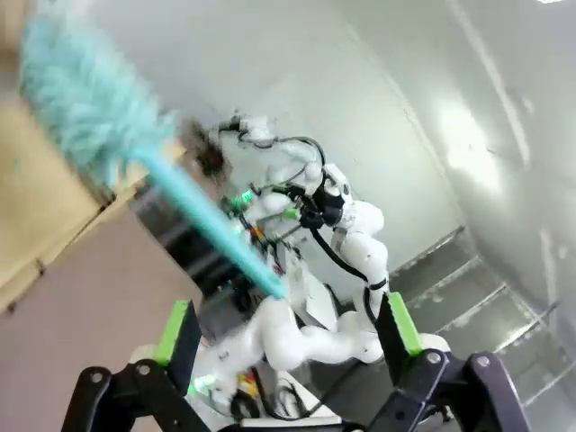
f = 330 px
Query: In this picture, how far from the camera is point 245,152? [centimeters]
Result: 351 cm.
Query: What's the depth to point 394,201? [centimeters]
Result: 391 cm.
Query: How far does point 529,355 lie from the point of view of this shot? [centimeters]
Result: 214 cm.
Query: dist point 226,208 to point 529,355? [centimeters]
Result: 287 cm.
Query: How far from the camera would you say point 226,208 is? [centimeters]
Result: 233 cm.
